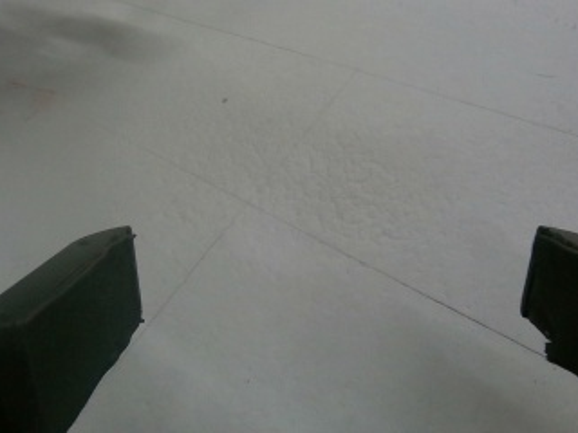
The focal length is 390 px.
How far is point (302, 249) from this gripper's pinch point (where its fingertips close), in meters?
0.041

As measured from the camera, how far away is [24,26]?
279 millimetres

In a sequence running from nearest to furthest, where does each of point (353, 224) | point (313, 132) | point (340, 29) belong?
1. point (353, 224)
2. point (313, 132)
3. point (340, 29)

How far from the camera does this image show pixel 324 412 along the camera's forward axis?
12.2 centimetres

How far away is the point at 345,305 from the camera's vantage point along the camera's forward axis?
0.454 feet

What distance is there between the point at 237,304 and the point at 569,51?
191 millimetres

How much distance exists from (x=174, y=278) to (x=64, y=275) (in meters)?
0.089

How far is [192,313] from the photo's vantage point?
14.7cm

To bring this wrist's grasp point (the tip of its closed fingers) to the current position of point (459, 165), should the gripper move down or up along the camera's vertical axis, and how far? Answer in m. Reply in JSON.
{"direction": "up", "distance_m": 0.028}

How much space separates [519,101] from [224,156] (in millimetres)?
134

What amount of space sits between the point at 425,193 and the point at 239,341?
9.1 centimetres

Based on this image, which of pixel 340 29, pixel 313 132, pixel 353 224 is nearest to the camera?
pixel 353 224

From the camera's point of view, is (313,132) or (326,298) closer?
(326,298)

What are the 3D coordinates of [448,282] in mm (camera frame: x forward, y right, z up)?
(136, 56, -23)

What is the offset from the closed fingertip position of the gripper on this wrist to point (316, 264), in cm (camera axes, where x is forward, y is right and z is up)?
(3.6, 0.0, -1.2)

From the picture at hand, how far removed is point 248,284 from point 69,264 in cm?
8.2

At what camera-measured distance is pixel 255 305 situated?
0.144 m

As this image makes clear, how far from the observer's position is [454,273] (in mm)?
138

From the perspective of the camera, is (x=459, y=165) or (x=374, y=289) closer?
(x=374, y=289)

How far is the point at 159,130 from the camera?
0.657ft

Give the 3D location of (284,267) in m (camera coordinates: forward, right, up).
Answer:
(0.150, -0.002, -0.020)

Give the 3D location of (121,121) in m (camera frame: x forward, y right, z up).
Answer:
(0.208, -0.088, 0.050)

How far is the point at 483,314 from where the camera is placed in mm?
129

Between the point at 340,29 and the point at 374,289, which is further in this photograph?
the point at 340,29

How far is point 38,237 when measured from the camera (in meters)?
0.177

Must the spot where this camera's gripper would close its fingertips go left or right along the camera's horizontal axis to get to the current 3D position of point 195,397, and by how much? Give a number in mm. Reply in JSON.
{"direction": "left", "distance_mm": 41}
